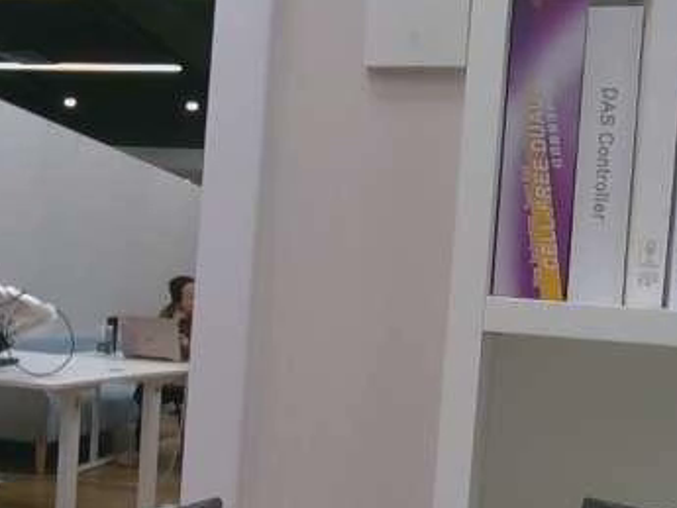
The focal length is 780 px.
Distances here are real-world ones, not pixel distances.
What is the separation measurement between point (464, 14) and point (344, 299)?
0.256 m

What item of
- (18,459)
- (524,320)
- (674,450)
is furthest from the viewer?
(18,459)

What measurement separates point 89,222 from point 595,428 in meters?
5.080

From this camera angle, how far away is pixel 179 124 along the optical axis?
6.492 metres

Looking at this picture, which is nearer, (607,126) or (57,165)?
(607,126)

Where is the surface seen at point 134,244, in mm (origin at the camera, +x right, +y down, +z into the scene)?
(-1510, -60, 5748)

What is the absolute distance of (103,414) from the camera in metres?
4.626

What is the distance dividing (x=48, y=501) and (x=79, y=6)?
178.25 inches

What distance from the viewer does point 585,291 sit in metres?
0.430

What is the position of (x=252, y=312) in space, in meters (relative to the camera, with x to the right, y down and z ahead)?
(-0.076, 0.052, 0.670)

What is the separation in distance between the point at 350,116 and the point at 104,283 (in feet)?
16.450

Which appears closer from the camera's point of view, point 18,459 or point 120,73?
point 18,459

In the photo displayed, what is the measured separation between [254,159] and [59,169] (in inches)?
186.52

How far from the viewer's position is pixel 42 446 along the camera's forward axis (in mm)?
4098

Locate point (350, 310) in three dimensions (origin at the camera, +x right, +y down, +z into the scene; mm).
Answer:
(9, 50, 657)

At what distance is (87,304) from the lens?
520.2 centimetres

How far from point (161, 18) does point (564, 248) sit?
20.992ft

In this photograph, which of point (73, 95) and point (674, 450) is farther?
point (73, 95)

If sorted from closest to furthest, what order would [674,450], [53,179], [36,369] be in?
[674,450], [36,369], [53,179]

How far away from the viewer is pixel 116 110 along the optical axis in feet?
21.753

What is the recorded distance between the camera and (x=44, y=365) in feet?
10.283

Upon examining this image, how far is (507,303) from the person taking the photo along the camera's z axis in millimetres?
384

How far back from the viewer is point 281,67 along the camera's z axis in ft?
2.256
